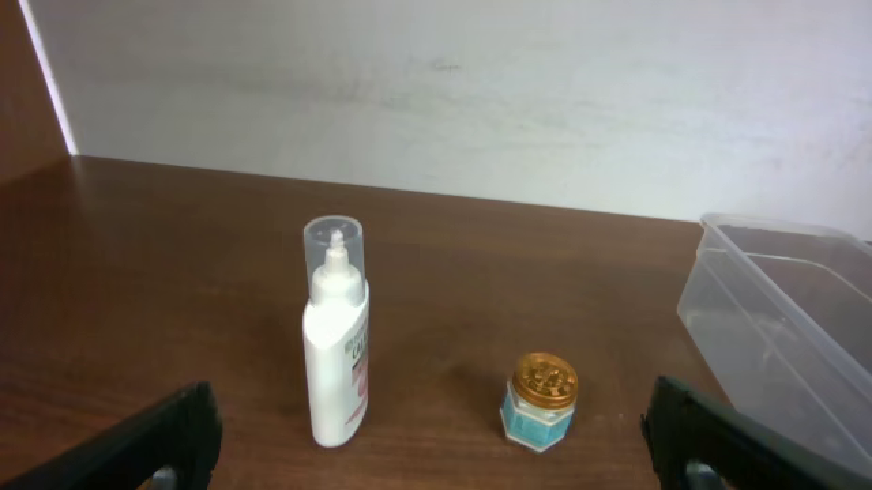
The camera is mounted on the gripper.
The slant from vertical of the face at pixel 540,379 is 81°.
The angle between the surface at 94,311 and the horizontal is 0°.
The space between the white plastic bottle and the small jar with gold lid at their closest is 8.4 cm.
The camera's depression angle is 29°.
